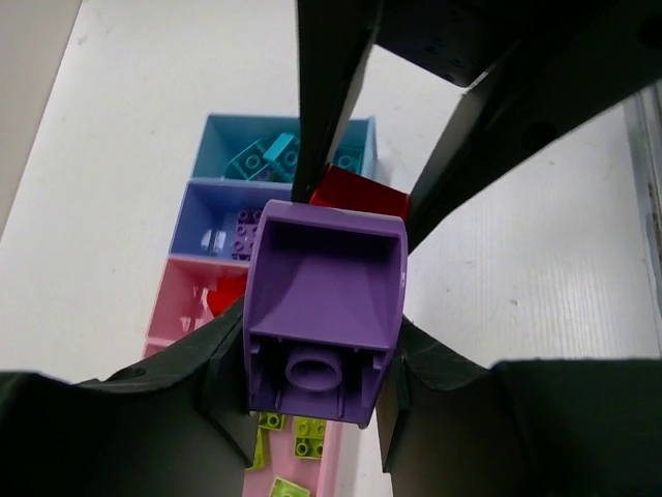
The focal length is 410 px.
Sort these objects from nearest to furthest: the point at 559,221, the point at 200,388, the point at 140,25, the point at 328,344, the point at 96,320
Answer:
1. the point at 200,388
2. the point at 328,344
3. the point at 559,221
4. the point at 96,320
5. the point at 140,25

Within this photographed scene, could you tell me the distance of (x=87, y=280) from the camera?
44.3 centimetres

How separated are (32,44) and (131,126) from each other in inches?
6.78

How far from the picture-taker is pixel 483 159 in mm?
111

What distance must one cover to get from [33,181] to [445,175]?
556 millimetres

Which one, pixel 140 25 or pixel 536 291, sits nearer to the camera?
pixel 536 291

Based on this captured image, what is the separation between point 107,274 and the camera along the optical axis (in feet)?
1.45

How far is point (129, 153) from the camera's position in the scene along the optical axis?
487 mm

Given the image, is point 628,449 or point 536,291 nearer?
point 628,449

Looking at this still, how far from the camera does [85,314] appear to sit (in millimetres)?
431

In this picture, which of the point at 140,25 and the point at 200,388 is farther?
the point at 140,25

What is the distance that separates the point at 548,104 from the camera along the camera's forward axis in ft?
0.30

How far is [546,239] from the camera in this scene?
382mm

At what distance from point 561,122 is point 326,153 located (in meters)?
0.07

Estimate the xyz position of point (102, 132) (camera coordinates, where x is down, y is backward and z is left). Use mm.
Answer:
(-153, -504, 290)

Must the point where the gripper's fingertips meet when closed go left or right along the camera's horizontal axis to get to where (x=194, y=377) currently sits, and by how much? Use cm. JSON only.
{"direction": "left", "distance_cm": 1.9}

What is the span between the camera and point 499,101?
0.326ft

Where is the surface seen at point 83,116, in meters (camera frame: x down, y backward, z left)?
(-0.177, -0.516, 0.323)

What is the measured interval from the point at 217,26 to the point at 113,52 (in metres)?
0.15

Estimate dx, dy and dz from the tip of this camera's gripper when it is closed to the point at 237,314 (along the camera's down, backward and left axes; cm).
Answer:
(0.1, 3.3, 2.2)

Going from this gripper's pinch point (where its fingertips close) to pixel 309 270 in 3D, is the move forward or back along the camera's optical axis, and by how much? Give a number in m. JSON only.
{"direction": "back", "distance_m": 0.051}

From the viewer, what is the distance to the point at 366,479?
344 mm

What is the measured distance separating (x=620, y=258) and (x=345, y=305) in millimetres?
376

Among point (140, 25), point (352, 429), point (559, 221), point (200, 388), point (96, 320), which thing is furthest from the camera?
point (140, 25)

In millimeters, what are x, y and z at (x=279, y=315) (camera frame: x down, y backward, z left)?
(14, -92, 12)

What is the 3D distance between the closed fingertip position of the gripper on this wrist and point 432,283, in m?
0.26

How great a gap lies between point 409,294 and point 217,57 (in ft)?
1.26
